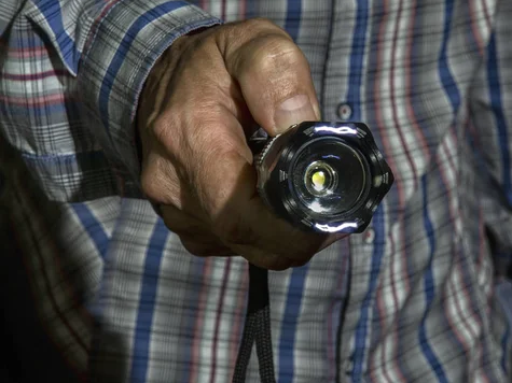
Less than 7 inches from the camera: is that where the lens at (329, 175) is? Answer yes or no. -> no
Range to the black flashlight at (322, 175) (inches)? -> 18.1 inches
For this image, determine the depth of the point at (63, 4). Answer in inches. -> 21.6 inches
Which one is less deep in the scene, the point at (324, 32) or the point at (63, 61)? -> the point at (63, 61)
